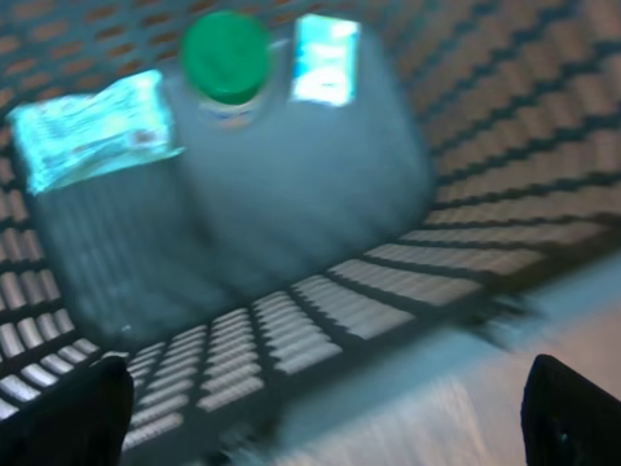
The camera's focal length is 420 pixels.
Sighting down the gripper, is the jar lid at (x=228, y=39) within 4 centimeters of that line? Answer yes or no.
no
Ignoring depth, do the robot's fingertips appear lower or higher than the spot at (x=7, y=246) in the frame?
lower
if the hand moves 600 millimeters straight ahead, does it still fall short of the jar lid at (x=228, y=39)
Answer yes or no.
no
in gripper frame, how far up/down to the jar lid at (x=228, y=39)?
up by 6.5 centimeters
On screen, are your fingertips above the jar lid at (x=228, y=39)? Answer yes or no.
no
